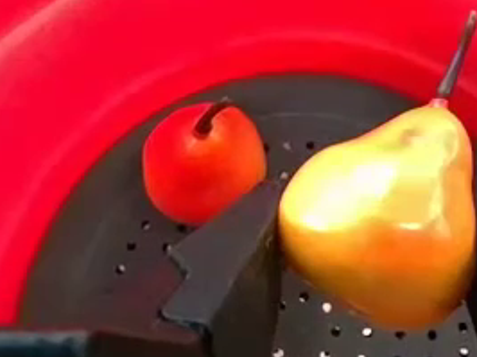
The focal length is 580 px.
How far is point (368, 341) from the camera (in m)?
0.15
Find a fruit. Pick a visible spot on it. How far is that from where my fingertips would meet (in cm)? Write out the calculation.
Where the fingertips would meet: pixel (371, 222), depth ≈ 11.0 cm
Fruit: pixel (375, 210), depth ≈ 8.4 cm
Forward = object depth - fingertip depth = 8.4 - 11.0 = -2.6 cm
Right of the fingertips ≈ -0.2 cm
Down from the fingertips ≈ -0.6 cm
Distance = √(forward² + right² + down²) = √((-2.6)² + (-0.2)² + (-0.6)²) = 2.7 cm
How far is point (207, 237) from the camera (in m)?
0.08
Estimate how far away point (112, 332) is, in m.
0.04
